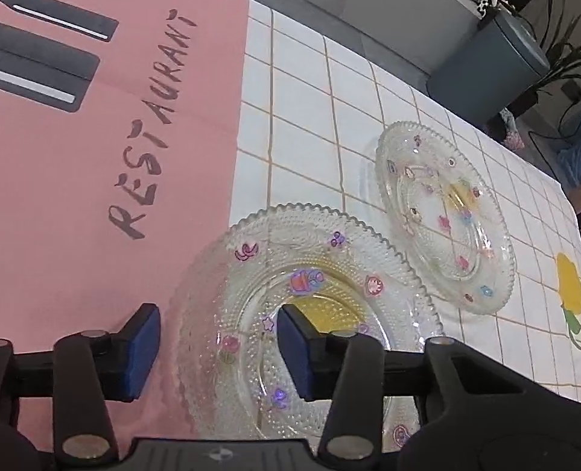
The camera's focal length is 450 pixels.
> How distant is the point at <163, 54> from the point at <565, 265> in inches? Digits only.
17.8
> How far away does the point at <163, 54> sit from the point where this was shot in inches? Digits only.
9.0
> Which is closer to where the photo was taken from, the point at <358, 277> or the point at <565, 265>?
point at <358, 277>
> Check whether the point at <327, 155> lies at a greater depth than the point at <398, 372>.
yes
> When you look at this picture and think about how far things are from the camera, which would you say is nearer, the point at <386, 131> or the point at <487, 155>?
point at <386, 131>
